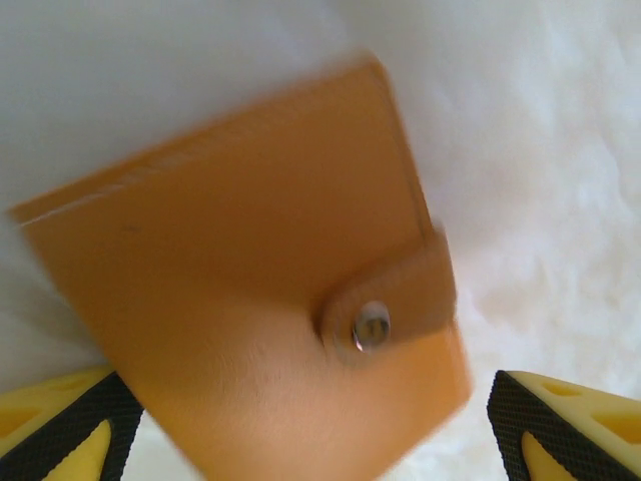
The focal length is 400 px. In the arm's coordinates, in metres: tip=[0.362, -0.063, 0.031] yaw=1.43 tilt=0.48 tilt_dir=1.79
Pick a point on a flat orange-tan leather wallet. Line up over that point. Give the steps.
Flat orange-tan leather wallet: pixel (250, 270)
Spot straight below the gripper: (317, 387)
Gap right in the image ≈ -0.015 m
Gap up in the image ≈ 0.033 m
Image right, in the arm's axes = (cos(yaw), sin(yaw)) = (cos(1.43), sin(1.43)) = (0.140, 0.990)
Image up, in the arm's axes = (-sin(yaw), cos(yaw)) = (-0.990, 0.140)
Move = gap right * image right + gap up * image up = -0.015 * (0.140, 0.990) + 0.033 * (-0.990, 0.140) = (-0.035, -0.010) m
Goal = tip + move = (0.362, -0.063) + (-0.035, -0.010) = (0.327, -0.073) m
Distance to move = sqrt((-0.035)^2 + (-0.010)^2) = 0.036 m
Already lined up (within 0.02 m)? 0.036 >= 0.02, so no
